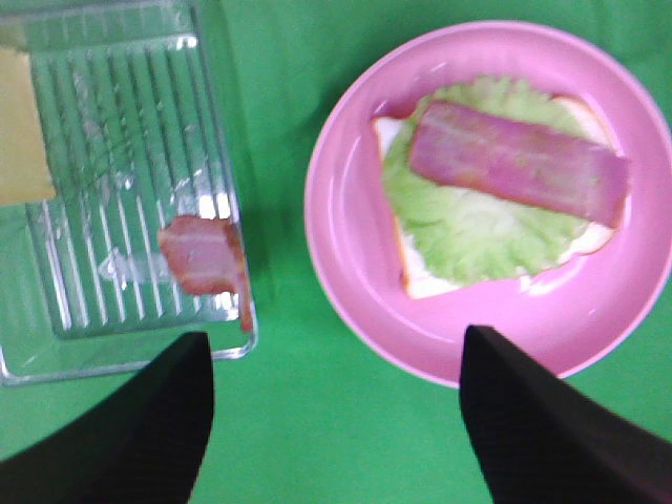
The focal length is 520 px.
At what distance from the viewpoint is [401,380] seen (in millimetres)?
328

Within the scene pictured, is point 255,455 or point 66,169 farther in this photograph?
point 255,455

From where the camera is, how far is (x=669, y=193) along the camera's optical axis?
0.961ft

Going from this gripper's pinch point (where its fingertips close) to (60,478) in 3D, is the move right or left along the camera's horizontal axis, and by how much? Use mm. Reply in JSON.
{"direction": "left", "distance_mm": 34}

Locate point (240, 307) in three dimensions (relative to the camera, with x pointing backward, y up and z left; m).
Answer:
(-0.275, -0.041, 0.049)

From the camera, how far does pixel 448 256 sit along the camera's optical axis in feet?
0.960

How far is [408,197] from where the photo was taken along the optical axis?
0.941 feet

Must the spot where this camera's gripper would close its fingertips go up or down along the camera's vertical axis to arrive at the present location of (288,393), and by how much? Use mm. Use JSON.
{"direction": "down", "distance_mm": 71}

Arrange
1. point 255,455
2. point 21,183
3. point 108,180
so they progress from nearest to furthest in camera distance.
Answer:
point 21,183
point 108,180
point 255,455

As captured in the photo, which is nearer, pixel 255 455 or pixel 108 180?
pixel 108 180

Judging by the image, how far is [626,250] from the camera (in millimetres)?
311

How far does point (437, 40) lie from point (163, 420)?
24.4 cm

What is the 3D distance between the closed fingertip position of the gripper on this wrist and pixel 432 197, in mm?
182

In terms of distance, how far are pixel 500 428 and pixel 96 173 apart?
276 millimetres

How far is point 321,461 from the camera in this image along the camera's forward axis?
1.089ft

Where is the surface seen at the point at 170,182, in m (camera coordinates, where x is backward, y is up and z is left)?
(-0.307, 0.028, 0.096)

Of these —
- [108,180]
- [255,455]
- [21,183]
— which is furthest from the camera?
[255,455]

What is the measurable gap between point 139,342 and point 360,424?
0.482ft

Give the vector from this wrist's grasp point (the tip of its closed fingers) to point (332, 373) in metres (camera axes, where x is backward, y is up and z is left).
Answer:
(-0.204, -0.059, 0.001)

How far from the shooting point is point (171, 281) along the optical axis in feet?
1.023

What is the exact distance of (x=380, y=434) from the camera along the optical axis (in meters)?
0.331

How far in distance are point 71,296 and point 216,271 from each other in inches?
3.52

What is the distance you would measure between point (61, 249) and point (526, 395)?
293mm

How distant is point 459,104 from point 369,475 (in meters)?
0.236

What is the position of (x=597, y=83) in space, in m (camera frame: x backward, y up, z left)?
(-0.290, 0.081, -0.147)

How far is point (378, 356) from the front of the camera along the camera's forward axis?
325 mm
